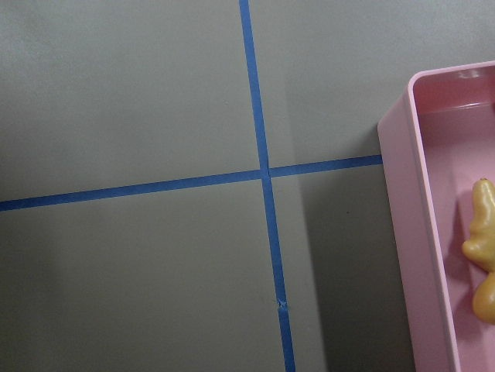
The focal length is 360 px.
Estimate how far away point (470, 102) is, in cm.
36.9
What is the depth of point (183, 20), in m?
0.393
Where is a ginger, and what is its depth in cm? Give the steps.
Pixel: (483, 248)
Edges: (478, 180), (478, 318)
Span in the image = 318 - 180 = 138 px
True span: about 13.2 cm
Depth = focal length * true span / span in the image = 360 * 13.2 / 138 = 34.4 cm
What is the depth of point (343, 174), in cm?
37.6
